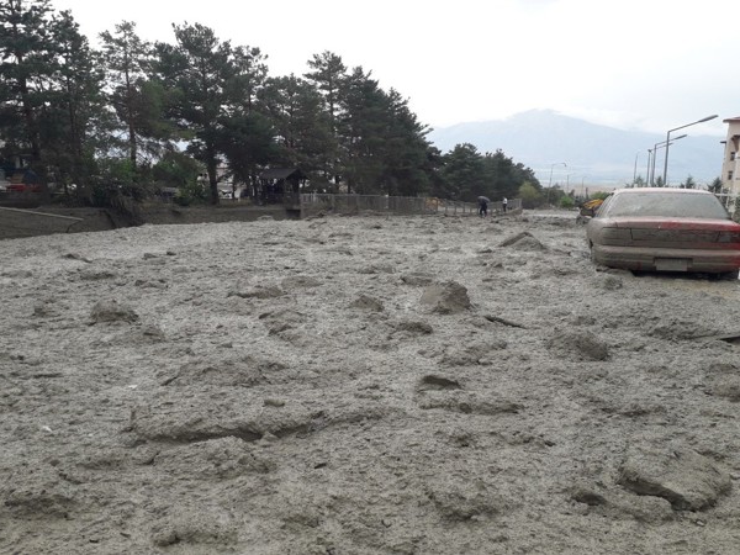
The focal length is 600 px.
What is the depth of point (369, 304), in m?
6.301
